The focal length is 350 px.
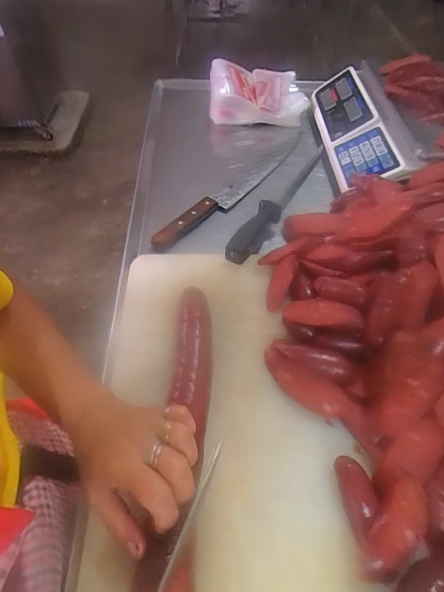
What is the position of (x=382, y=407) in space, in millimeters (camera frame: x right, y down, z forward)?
(158, 110, 341)

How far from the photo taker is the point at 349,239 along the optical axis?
1.520 ft

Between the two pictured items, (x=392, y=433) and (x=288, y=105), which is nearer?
(x=392, y=433)

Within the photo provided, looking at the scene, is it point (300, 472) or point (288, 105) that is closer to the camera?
point (300, 472)

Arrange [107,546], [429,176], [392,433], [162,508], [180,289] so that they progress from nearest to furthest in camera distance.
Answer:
[162,508], [107,546], [392,433], [180,289], [429,176]

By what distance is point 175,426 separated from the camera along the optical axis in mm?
281

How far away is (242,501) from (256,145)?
0.63 m

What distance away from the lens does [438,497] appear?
0.31 m

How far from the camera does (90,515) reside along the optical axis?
29.6 cm

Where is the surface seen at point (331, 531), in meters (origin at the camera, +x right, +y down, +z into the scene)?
(0.097, 0.208, 0.306)

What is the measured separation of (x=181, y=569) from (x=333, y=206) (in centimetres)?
51.6

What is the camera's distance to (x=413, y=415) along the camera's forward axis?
327mm

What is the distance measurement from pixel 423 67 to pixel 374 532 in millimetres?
759

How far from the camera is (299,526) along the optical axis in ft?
1.01

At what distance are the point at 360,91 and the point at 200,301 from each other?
0.59 m

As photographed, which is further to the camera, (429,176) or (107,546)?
(429,176)

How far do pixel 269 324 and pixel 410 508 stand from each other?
0.22 m

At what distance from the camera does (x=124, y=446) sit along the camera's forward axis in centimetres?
27.5

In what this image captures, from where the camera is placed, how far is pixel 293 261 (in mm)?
451

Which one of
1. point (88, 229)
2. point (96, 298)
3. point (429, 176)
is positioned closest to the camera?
point (429, 176)

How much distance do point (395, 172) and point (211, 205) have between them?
29.6cm

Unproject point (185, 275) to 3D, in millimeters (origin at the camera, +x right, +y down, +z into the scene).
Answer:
(-48, -27, 464)

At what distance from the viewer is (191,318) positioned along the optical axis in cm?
38.5
